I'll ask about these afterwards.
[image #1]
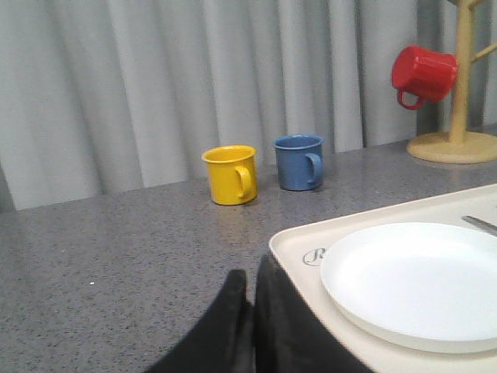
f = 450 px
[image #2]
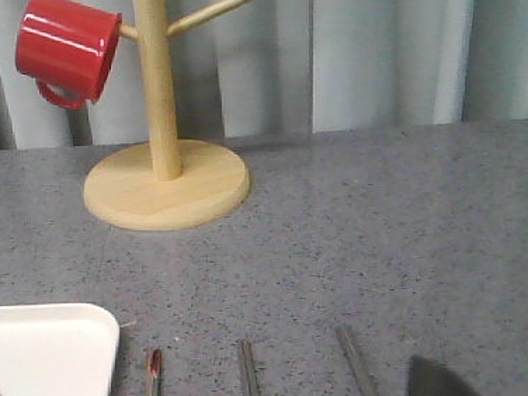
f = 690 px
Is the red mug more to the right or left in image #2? Left.
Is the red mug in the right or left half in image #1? Right.
